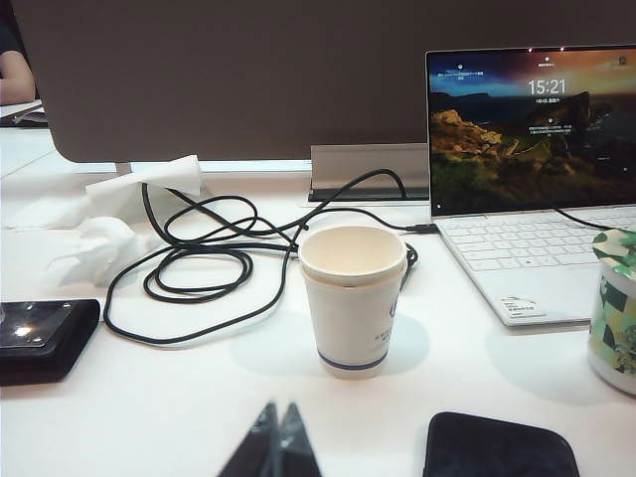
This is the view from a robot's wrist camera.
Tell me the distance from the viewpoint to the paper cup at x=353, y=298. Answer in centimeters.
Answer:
About 28.2 cm from the camera.
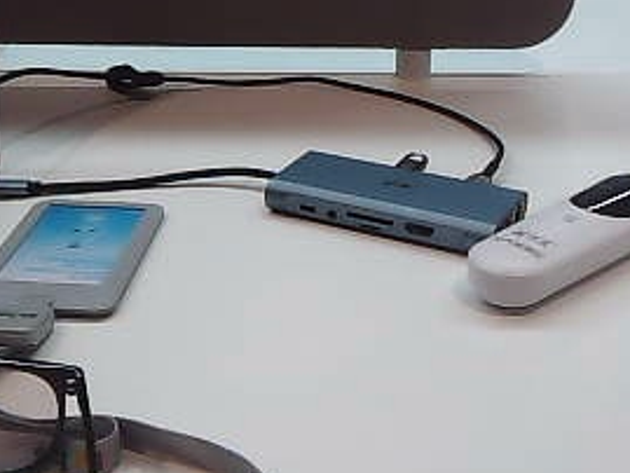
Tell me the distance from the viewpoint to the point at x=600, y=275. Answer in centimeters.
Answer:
About 47.9 cm from the camera.
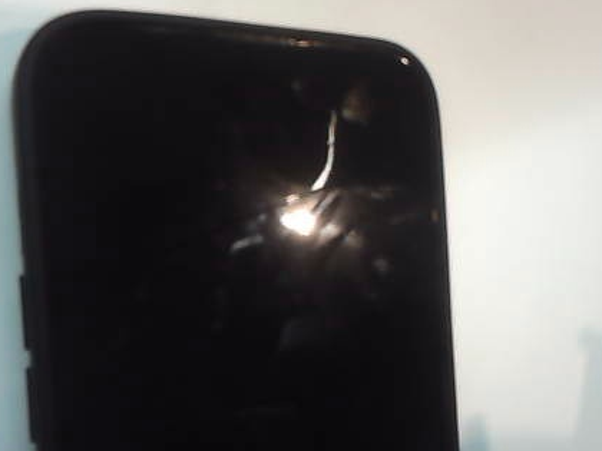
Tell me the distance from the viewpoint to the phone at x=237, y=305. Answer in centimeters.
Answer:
About 10.9 cm from the camera.
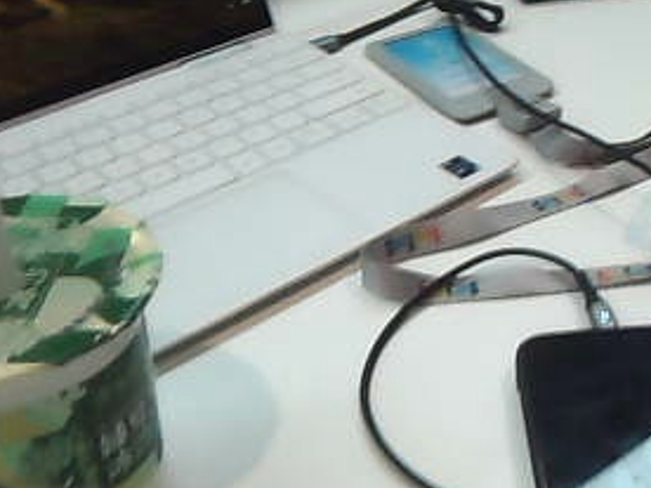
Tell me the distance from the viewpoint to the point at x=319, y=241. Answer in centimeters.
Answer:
About 48.8 cm from the camera.
